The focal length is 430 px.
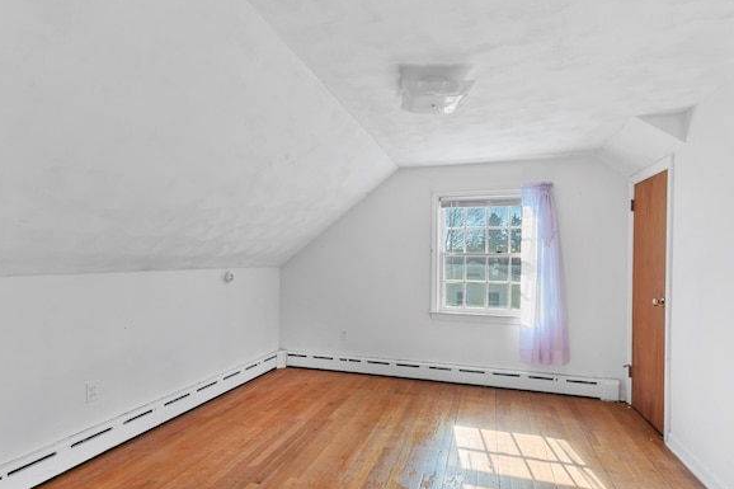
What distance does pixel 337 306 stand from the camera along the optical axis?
15.2 ft

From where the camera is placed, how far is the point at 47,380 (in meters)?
2.42

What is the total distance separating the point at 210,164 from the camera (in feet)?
7.92

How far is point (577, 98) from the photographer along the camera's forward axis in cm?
258

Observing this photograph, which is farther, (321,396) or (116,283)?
(321,396)

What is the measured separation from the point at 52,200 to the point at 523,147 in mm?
3267

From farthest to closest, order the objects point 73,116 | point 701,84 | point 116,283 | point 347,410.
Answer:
1. point 347,410
2. point 116,283
3. point 701,84
4. point 73,116

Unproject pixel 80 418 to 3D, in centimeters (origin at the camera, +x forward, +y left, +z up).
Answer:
(260, 176, -107)

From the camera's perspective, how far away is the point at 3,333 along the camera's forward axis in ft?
7.29

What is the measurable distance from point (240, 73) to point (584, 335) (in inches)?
139

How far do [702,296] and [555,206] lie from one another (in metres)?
1.59

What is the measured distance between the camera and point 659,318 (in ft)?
10.0

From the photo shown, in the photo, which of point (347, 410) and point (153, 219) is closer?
point (153, 219)

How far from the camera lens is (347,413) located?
3.42 metres

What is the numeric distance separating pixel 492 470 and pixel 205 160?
2.46 m

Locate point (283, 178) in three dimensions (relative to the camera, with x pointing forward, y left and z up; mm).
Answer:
(3067, 595, 470)

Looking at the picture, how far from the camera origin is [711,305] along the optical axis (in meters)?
2.38

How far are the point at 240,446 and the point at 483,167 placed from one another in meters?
3.17

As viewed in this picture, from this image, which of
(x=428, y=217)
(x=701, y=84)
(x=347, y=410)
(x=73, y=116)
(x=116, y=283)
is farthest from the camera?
(x=428, y=217)

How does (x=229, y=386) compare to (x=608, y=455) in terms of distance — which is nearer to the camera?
(x=608, y=455)

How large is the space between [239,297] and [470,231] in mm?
2385

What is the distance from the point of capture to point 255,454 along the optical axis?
8.96 ft

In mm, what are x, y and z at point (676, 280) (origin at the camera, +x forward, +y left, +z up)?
(2794, -2030, -235)
